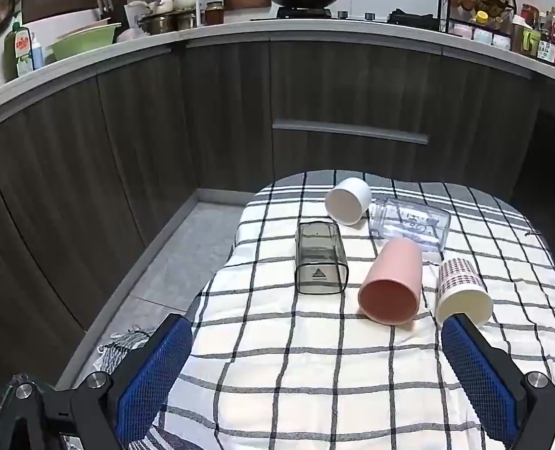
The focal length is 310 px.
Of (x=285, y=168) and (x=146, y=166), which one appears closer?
(x=146, y=166)

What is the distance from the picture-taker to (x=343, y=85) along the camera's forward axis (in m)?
0.968

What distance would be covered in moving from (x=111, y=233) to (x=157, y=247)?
0.294 m

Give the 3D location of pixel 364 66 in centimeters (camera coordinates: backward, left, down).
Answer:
(-90.2, -28.1, -54.5)

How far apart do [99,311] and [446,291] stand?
977 millimetres

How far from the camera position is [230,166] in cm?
130.9

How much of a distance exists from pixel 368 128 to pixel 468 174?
1.447 ft

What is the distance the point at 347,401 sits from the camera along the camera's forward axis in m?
0.268

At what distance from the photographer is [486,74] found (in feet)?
2.498

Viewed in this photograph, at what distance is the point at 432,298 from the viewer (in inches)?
14.49

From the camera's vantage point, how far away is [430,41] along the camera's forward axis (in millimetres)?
761

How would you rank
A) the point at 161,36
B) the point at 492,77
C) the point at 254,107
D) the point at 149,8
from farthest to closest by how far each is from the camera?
the point at 149,8
the point at 254,107
the point at 161,36
the point at 492,77

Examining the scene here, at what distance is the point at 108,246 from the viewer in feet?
2.882

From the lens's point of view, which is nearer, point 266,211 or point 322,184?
point 266,211

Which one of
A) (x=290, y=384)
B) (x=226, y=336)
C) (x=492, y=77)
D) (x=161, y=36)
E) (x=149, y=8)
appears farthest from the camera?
(x=149, y=8)

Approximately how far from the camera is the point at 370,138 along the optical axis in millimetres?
1055

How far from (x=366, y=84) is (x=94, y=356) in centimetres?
130.0

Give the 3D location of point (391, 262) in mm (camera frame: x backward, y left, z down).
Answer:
(-340, -135, 45)

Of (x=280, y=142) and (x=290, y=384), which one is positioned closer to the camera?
(x=290, y=384)

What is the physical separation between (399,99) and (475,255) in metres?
0.717

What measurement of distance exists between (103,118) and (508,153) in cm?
140.8

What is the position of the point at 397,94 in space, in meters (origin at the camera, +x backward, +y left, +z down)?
(-0.926, -0.407, -0.460)

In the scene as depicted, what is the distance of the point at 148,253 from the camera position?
1.118 meters
